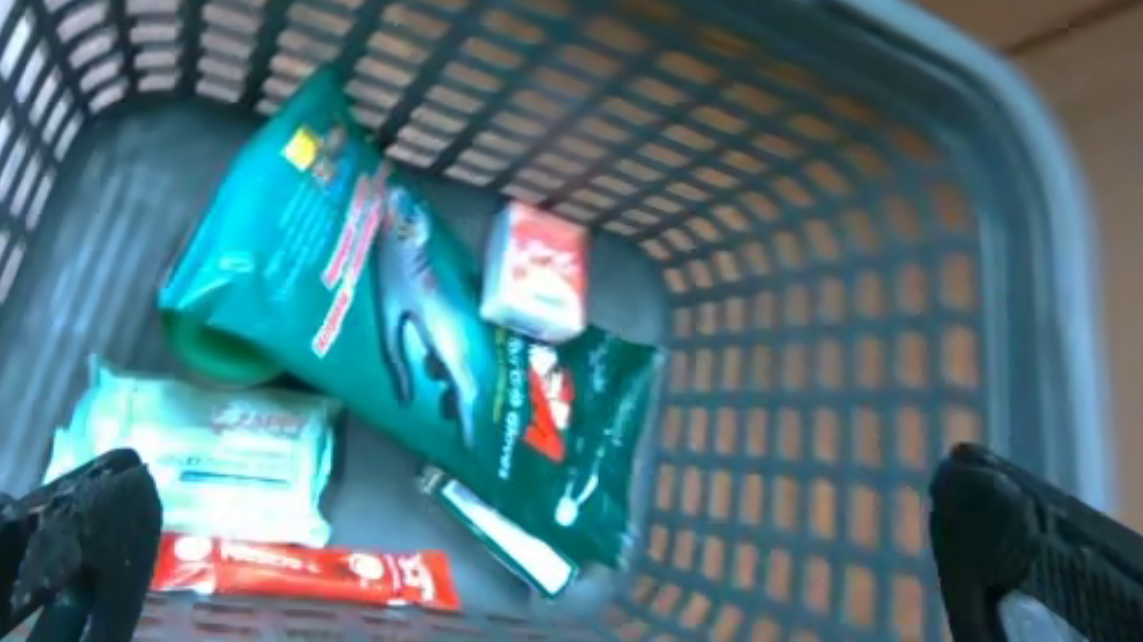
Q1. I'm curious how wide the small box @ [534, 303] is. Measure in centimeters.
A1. Just about 5.8 centimetres.

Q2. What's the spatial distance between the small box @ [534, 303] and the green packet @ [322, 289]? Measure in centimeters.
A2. It's about 12.9 centimetres.

